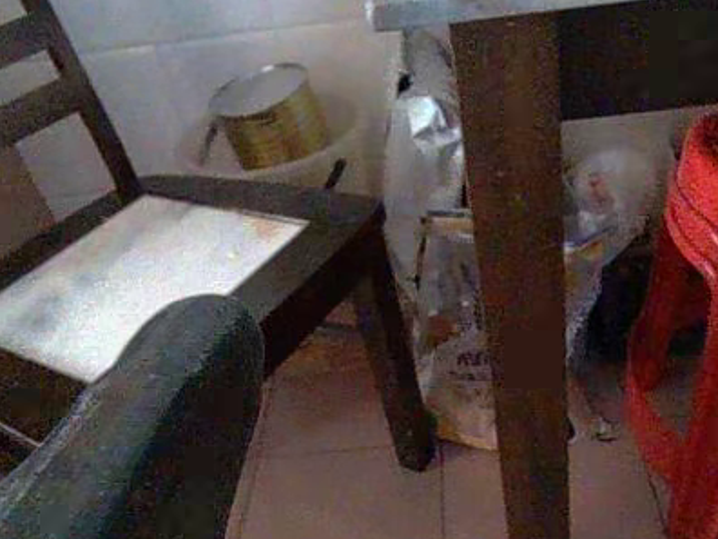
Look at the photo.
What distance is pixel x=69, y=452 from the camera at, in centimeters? 6.8
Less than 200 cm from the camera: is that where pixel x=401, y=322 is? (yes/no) Yes.
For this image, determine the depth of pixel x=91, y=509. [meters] 0.063
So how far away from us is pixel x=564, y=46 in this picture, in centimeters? 40.7
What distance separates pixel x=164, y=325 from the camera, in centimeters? 8.9
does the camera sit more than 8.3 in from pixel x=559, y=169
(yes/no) Yes.
